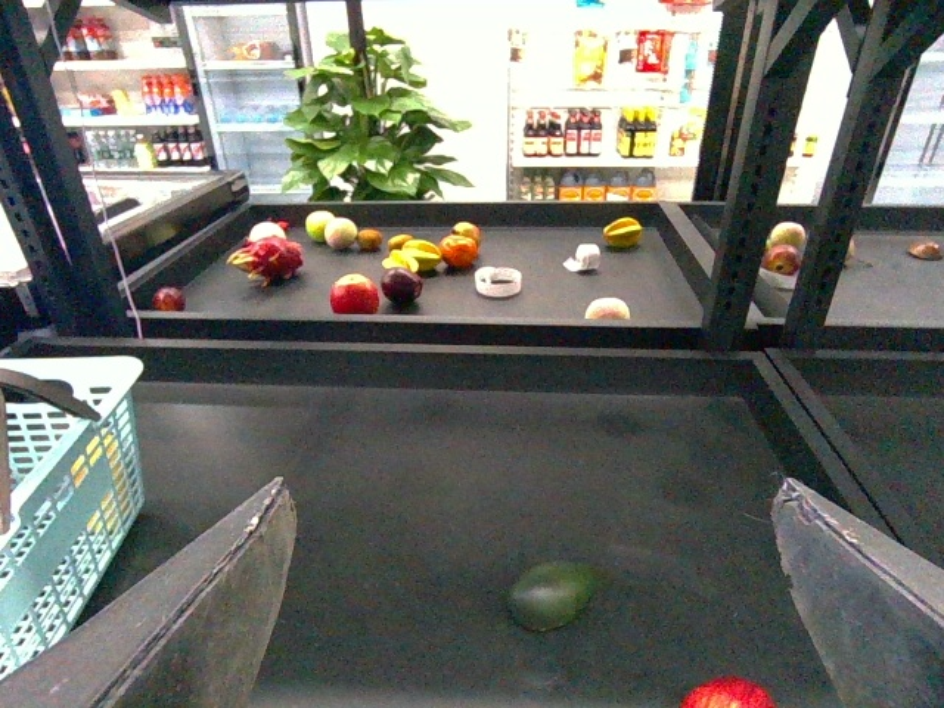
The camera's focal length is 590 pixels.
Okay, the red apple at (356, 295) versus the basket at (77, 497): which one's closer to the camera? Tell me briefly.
The basket is closest.
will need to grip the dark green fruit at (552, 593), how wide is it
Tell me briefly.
3.2 inches, roughly.
